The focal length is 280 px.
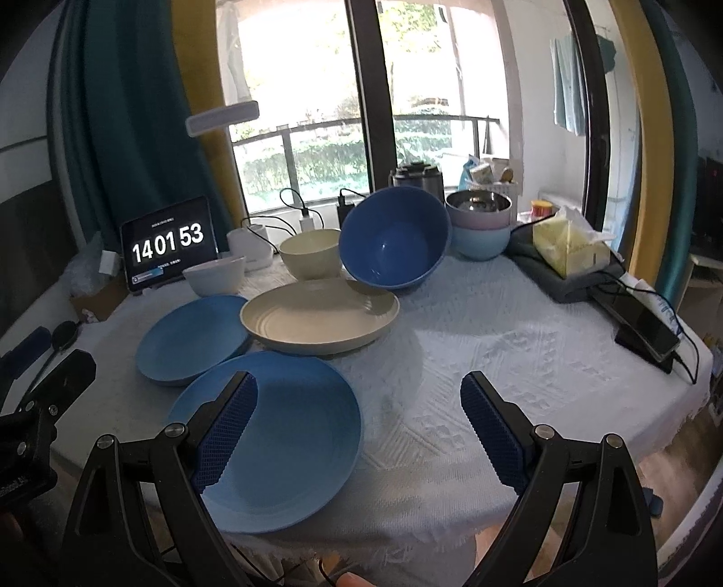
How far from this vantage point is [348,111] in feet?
5.689

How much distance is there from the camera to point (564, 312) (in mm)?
299

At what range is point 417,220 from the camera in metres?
0.425

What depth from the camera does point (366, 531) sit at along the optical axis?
143 mm

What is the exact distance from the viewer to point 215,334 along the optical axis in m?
0.355

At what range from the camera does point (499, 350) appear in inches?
10.71

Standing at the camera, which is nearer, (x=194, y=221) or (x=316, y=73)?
(x=194, y=221)

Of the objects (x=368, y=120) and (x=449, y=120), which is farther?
(x=449, y=120)

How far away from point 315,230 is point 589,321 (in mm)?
481

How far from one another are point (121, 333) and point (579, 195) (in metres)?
2.953

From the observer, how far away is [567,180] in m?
1.873

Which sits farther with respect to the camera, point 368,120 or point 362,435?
point 368,120

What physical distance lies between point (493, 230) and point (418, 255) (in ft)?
0.431

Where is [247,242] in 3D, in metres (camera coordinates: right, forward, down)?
(-0.236, 0.557, -0.112)

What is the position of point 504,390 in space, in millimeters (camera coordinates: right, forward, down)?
(140, 227, 92)

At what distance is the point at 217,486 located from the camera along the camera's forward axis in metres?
0.171

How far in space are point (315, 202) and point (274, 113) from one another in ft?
2.637

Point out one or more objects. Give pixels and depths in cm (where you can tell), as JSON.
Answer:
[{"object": "dark blue bowl", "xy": [395, 237], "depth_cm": 44.6}, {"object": "yellow tissue pack", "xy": [569, 246], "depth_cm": 31.0}, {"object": "white-clothed worktop", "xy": [519, 352], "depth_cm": 26.2}, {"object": "cream bowl", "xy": [309, 253]}, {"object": "tablet", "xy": [169, 244], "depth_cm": 52.6}, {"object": "cream plate", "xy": [318, 314], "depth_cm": 38.0}]
